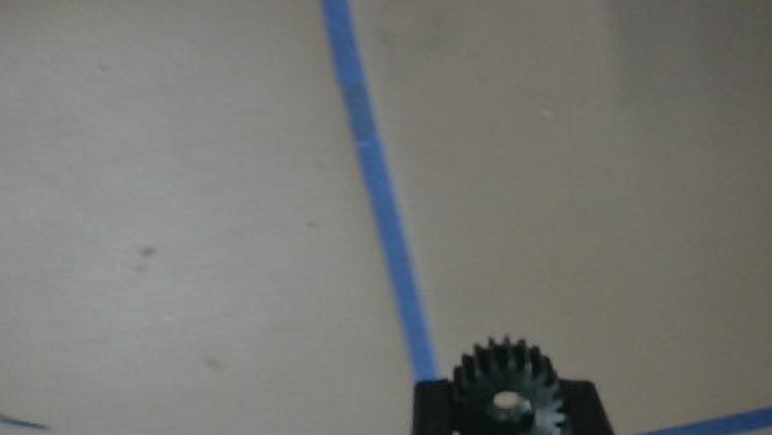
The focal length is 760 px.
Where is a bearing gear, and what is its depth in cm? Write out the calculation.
Location: (504, 384)
Edges: (455, 405), (560, 394)
Size in the image = sqrt((560 - 455)^2 + (405 - 394)^2) = 106 px
Physical size ≈ 2.0 cm
Distance from the camera = focal length * physical size / size in the image = 760 * 2.0 / 106 = 14.3 cm
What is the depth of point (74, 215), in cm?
29.1
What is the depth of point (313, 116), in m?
0.286
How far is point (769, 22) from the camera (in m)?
0.287
